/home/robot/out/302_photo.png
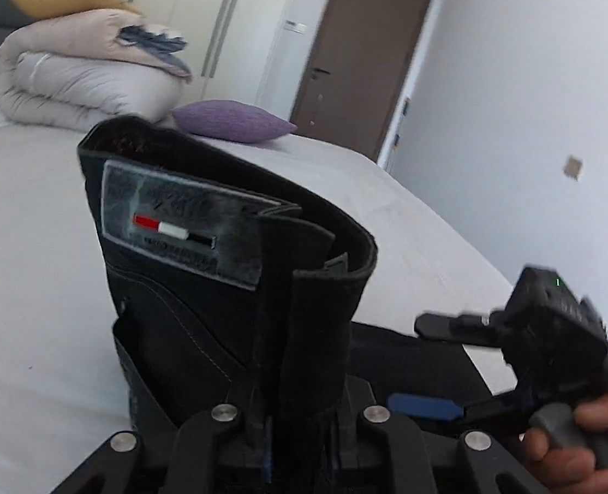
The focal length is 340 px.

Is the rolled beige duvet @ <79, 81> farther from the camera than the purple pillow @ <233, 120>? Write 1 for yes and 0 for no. 0
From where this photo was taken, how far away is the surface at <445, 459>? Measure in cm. ~6.8 cm
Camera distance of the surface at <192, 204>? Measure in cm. ~11.2 cm
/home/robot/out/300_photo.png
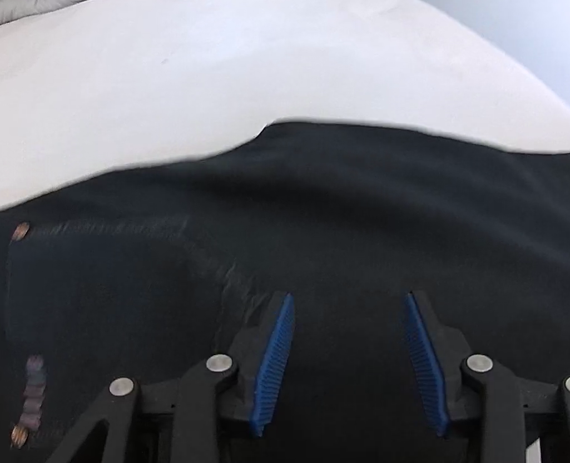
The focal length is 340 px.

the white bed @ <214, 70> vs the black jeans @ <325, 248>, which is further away the white bed
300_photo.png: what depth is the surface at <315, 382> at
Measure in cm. ~13.7 cm
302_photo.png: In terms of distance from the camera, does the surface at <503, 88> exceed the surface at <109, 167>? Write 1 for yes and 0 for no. 1
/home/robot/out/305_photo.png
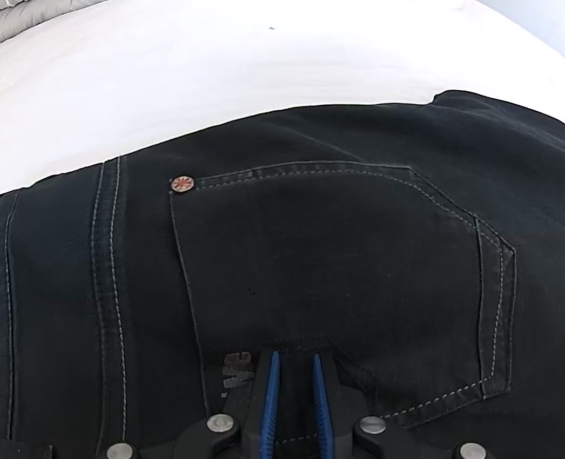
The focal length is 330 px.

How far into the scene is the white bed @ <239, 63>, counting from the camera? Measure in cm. ~30.9 cm
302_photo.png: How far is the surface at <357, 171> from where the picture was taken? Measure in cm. ~128.3 cm
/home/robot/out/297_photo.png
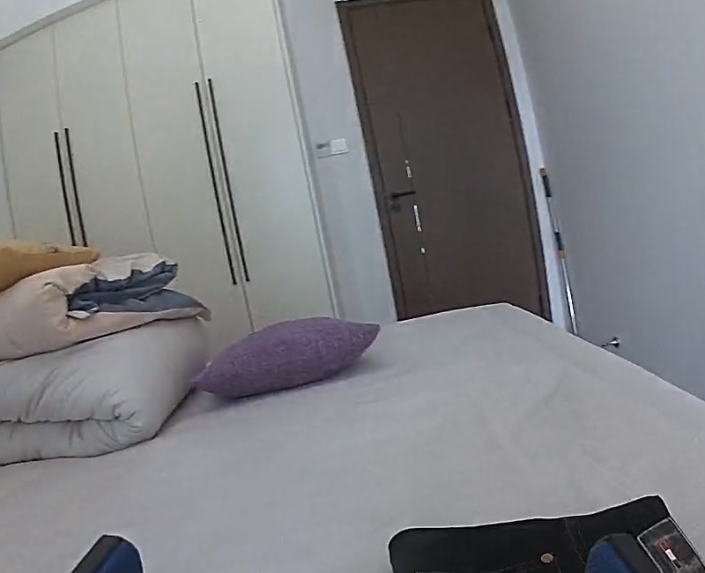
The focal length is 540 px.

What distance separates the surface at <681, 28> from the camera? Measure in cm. ~158.6 cm
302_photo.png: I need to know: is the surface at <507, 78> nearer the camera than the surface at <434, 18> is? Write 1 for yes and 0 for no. 1
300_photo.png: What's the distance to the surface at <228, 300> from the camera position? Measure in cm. ~15.8 cm
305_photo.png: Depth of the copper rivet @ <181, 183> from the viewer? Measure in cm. ~15.3 cm
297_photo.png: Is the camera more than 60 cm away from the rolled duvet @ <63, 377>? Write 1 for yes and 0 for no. 1
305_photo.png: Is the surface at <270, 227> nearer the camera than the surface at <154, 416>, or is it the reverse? the surface at <154, 416>
